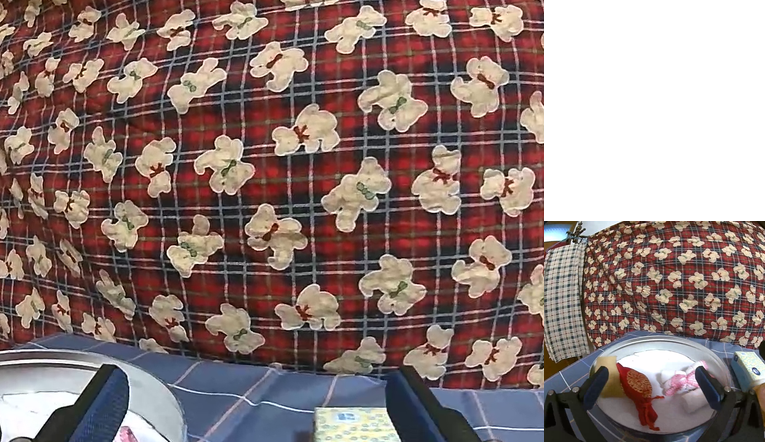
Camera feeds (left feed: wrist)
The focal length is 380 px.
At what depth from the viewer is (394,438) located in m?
0.21

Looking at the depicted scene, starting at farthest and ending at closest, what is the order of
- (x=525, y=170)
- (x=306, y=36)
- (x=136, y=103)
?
(x=136, y=103) > (x=306, y=36) > (x=525, y=170)

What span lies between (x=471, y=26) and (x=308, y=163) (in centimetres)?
27.2

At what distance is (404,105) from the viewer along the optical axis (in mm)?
395

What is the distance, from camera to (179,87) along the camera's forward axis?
1.512ft

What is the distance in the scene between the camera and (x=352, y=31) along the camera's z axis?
41.8 cm

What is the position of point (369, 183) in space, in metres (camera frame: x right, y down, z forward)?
(0.107, -0.043, 0.409)

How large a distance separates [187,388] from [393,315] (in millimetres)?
254

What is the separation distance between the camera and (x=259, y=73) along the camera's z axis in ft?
1.44

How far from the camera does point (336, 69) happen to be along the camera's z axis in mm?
413

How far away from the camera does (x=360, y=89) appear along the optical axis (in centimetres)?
40.7

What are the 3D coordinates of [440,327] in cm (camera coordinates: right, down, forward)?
(20.1, 12.1, 40.6)

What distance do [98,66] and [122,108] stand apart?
0.10m

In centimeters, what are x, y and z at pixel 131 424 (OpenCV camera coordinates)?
(-12.7, 18.1, 28.8)

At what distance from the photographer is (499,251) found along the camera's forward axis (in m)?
0.38

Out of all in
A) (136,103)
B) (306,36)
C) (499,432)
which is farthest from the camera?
(136,103)

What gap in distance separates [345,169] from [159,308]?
305 mm

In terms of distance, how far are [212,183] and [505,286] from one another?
373 millimetres

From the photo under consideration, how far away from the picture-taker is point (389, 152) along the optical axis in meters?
0.40

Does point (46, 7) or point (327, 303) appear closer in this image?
point (327, 303)

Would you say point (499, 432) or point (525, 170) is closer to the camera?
point (499, 432)

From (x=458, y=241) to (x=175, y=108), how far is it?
0.38 meters

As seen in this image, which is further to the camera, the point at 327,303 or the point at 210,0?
the point at 210,0
